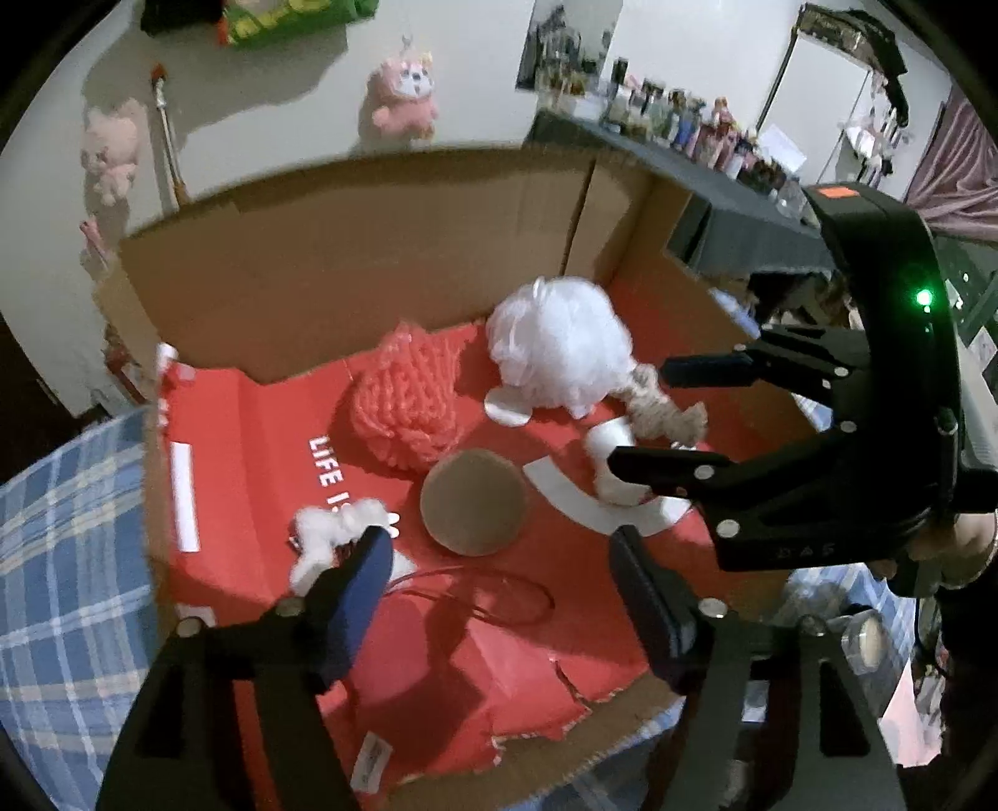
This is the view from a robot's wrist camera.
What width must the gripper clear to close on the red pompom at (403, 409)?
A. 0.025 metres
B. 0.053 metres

B.

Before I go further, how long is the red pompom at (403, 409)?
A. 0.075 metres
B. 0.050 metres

A.

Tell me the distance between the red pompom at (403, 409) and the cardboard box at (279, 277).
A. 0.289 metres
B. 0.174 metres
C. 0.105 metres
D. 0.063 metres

C.

